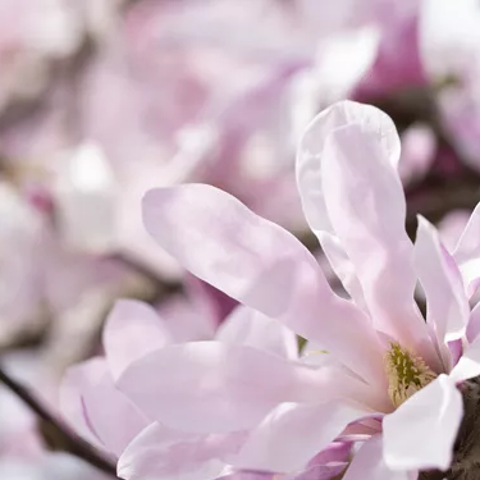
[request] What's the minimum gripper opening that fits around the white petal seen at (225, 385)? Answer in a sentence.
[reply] The real width of the white petal seen at (225, 385) is roughly 1.6 centimetres.
